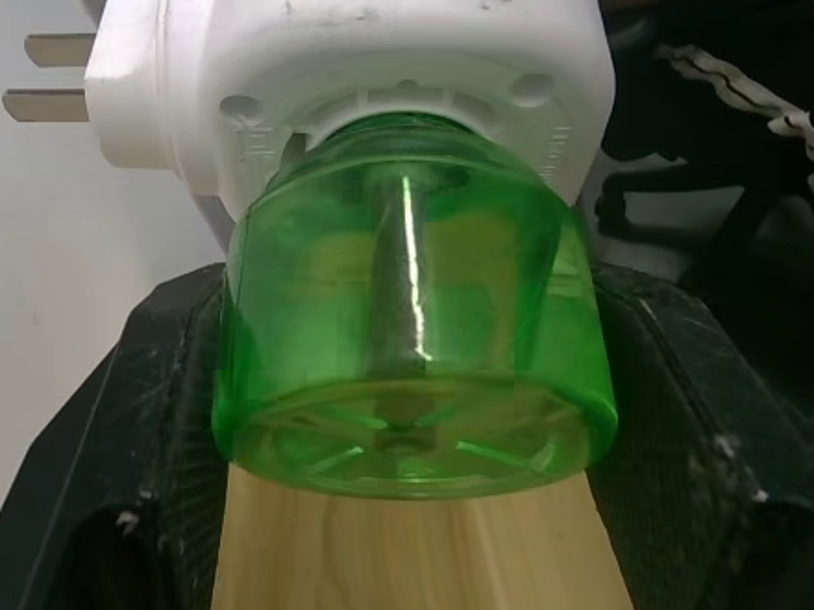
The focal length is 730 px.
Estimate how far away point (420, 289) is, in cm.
6.7
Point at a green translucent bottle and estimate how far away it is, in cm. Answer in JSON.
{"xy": [413, 342], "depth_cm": 6.4}
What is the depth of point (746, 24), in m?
0.883
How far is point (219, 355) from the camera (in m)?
0.076
